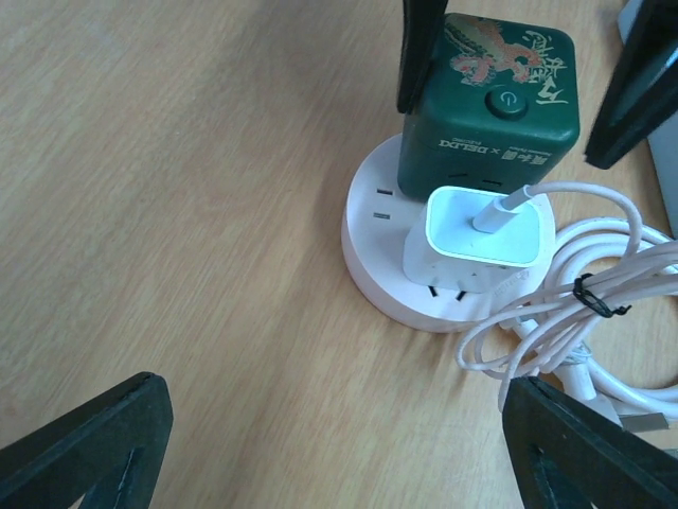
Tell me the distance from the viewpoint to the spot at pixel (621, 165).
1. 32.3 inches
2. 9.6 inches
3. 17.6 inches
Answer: 2. 9.6 inches
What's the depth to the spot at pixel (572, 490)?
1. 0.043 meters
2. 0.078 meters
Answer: 2. 0.078 meters
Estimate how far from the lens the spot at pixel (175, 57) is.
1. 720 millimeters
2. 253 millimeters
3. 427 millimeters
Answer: 2. 253 millimeters
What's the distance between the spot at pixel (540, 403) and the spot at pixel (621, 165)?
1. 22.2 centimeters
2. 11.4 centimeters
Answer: 1. 22.2 centimeters
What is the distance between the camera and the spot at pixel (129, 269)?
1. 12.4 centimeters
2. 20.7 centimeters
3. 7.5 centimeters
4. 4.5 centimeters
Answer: 2. 20.7 centimeters
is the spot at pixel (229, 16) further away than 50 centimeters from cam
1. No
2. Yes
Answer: 1. No
